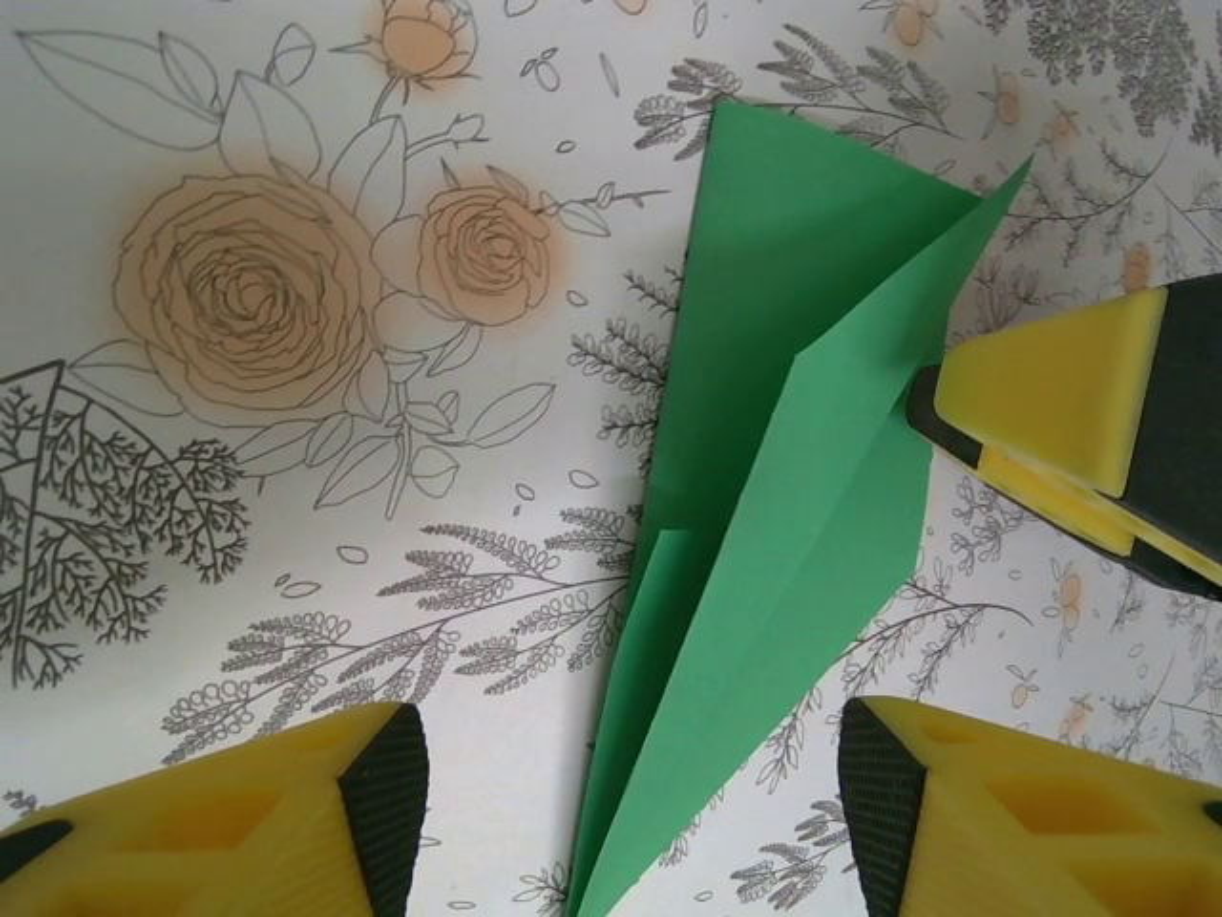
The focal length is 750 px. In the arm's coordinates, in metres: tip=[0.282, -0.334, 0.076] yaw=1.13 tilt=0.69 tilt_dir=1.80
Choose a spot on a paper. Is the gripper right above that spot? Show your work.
Paper: pixel (833, 256)
Spot straight below the gripper: (463, 628)
Gap right in the picture ≈ 0.093 m
Gap up in the picture ≈ 0.079 m
Picture right, in the arm's axes = (cos(yaw), sin(yaw)) = (cos(1.13), sin(1.13)) = (0.427, 0.904)
Picture up, in the arm's axes = (-sin(yaw), cos(yaw)) = (-0.904, 0.427)
Move = gap right * picture right + gap up * picture up = 0.093 * (0.427, 0.904) + 0.079 * (-0.904, 0.427) = (-0.032, 0.118) m
Goal = tip + move = (0.282, -0.334) + (-0.032, 0.118) = (0.250, -0.216) m
Distance to move = sqrt((-0.032)^2 + 0.118^2) = 0.122 m
Lined up (within 0.02 m)? 0.122 >= 0.02, so no
